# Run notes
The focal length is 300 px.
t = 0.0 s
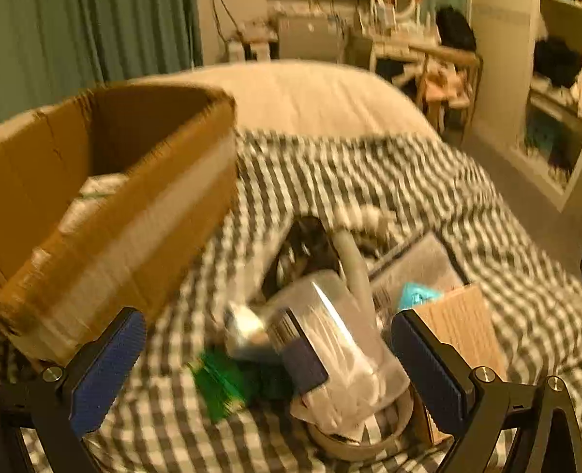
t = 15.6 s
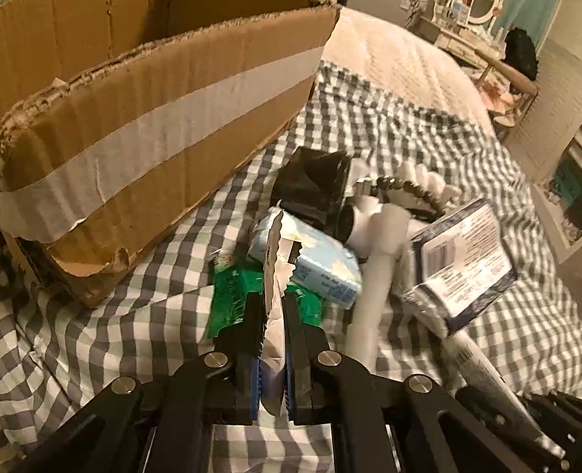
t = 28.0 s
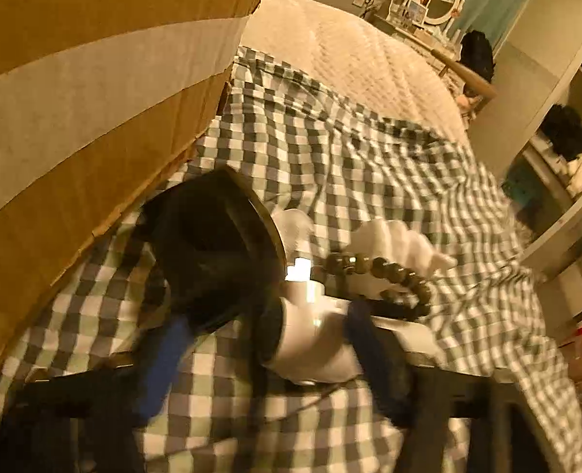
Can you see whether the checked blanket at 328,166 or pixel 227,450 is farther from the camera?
the checked blanket at 328,166
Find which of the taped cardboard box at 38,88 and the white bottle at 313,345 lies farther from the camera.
the white bottle
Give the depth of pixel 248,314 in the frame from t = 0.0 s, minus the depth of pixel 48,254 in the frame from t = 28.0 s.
15.1 centimetres
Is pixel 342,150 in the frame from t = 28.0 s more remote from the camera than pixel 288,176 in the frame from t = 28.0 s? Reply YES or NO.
YES
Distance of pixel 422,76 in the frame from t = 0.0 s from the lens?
137.8 centimetres
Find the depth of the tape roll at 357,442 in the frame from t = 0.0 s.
17.3 centimetres
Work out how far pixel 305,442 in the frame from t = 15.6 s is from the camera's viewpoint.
13.7 centimetres
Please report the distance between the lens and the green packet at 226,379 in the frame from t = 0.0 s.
20.2 centimetres
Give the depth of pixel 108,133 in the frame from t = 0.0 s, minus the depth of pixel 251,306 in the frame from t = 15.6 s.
23.6 centimetres
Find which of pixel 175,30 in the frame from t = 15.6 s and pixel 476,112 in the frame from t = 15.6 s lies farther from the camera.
pixel 476,112 in the frame from t = 15.6 s
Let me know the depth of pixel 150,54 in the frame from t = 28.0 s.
6.8 centimetres
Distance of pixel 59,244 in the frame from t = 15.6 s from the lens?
8.7 centimetres
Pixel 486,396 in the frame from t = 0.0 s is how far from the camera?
5.6 centimetres
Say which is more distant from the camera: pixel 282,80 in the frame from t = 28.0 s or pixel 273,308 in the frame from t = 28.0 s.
pixel 282,80 in the frame from t = 28.0 s
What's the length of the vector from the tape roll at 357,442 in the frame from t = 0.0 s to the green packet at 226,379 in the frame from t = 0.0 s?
10.8 centimetres
